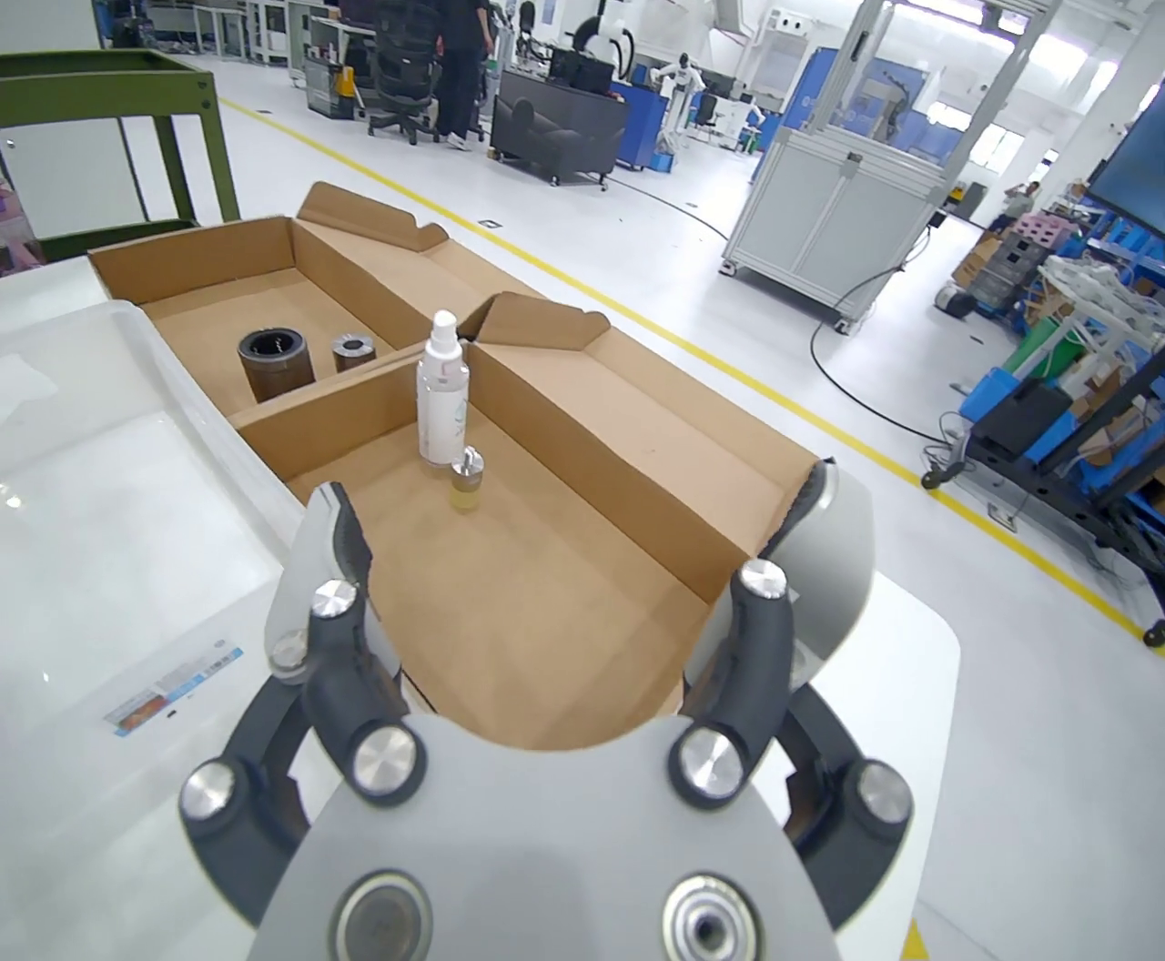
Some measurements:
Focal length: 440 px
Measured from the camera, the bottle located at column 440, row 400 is 34 cm away.
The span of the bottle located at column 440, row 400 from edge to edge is 4 cm.
